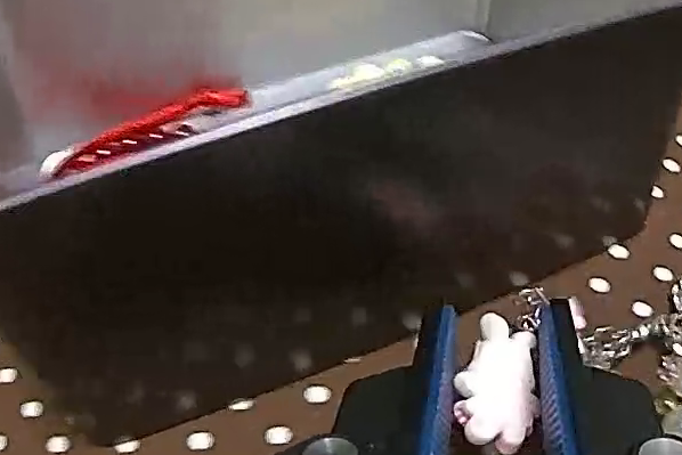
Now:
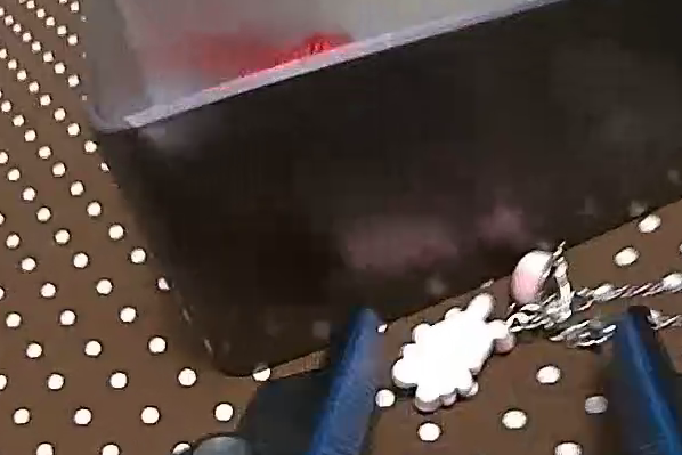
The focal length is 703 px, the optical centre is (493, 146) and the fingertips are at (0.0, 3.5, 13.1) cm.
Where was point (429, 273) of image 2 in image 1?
[295, 348]
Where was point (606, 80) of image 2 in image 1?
[492, 147]
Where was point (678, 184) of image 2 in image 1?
[569, 250]
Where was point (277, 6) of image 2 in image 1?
[166, 58]
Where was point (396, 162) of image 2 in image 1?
[259, 243]
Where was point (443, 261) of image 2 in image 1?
[310, 337]
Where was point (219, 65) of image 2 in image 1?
[97, 129]
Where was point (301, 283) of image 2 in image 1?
[161, 360]
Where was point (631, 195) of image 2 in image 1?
[514, 266]
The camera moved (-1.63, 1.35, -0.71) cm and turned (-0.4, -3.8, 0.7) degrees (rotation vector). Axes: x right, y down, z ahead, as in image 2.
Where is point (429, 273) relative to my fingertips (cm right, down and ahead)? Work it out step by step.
Match in image 1: (295, 348)
Lens distortion: too large to triangulate
Estimated depth ≈ 13.8 cm
Right of the camera = (x − centre x) × depth ÷ focal length = (429 − 493) × 13.8 ÷ 703 = -1.3 cm
Down from the camera = (y − centre y) × depth ÷ focal length = (273 − 146) × 13.8 ÷ 703 = 2.5 cm
Offset = (right, down, depth) − fingertips = (-1.3, 2.5, 13.8) − (0.0, 3.5, 13.1) = (-1.3, -1.0, 0.7) cm
Would closing now pinch that exact spot? maybe
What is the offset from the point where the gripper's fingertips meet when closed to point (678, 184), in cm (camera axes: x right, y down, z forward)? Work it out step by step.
Match in image 1: (569, 250)
Lens distortion: small
Without the rotation = (569, 250) rotated by (0.4, 3.8, -0.7) degrees = (618, 245)
Disparity in y = 245 − 184 = 61 px
Pixels from centre = 245 − 146 = 99 px
Depth = (focal length × move down − pixels from centre × move ahead) ÷ disparity = (703 × 1.35 − 99 × (-0.71)) ÷ 61 = (949.05 − (-70.29)) ÷ 61 = 1019.34 ÷ 61 = 16.7 cm
Right of the camera = (x − centre x) × depth ÷ focal length = (678 − 493) × 16.7 ÷ 703 = 4.4 cm
Down from the camera = (y − centre y) × depth ÷ focal length = (184 − 146) × 16.7 ÷ 703 = 0.9 cm
Offset = (right, down, depth) − fingertips = (4.4, 0.9, 16.7) − (0.0, 3.5, 13.1) = (4.4, -2.6, 3.6) cm
Would closing now pinch that exact spot? no
